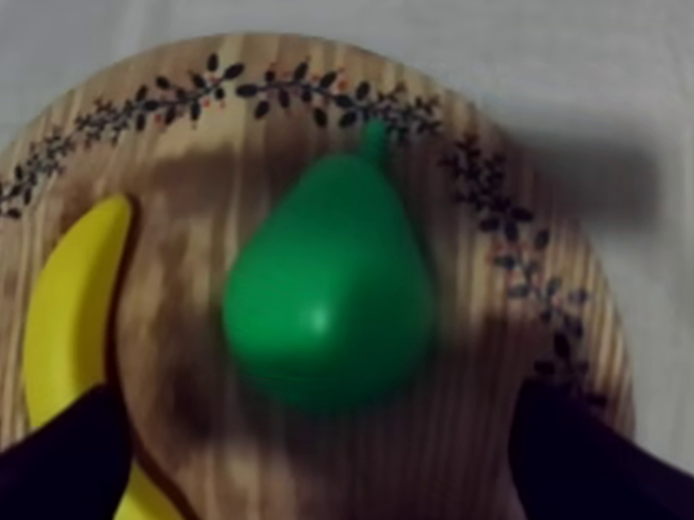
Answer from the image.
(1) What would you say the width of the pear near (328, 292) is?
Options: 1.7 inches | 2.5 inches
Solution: 2.5 inches
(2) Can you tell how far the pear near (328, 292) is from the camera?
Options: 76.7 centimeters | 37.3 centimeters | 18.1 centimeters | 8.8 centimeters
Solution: 18.1 centimeters
